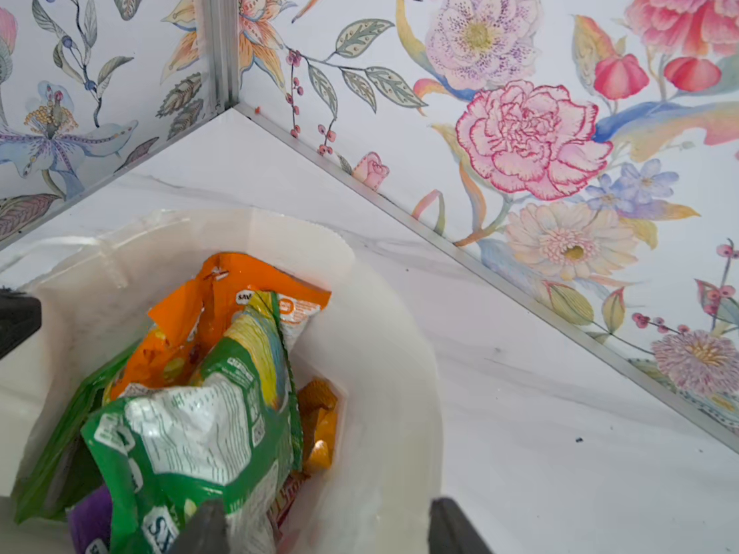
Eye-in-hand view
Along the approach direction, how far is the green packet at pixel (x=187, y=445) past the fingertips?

8.6 centimeters or so.

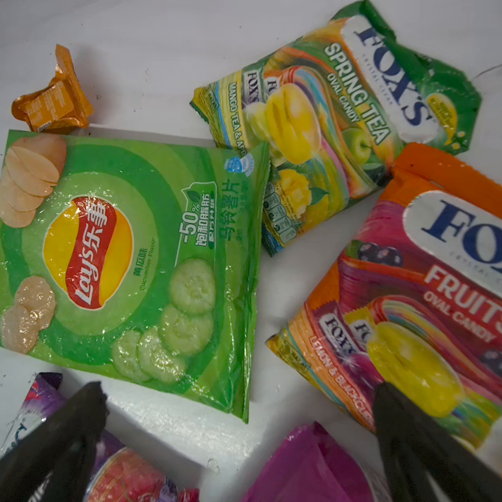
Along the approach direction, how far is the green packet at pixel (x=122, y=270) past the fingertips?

11.2 centimeters or so.

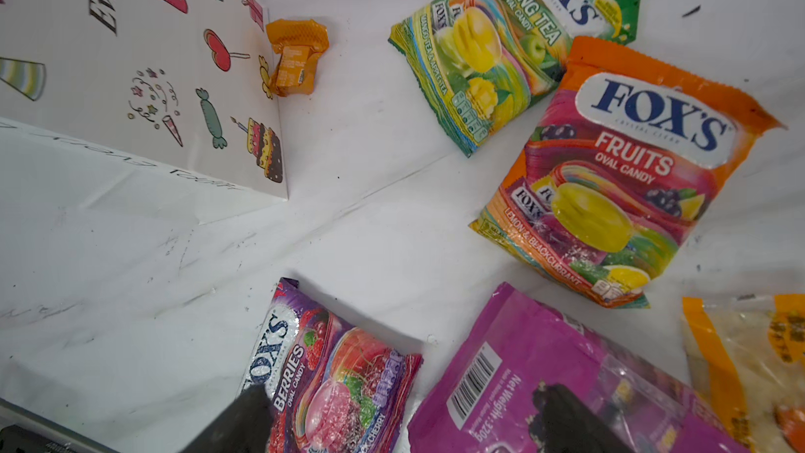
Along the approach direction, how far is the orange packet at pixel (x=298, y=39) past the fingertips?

30.6 centimeters or so.

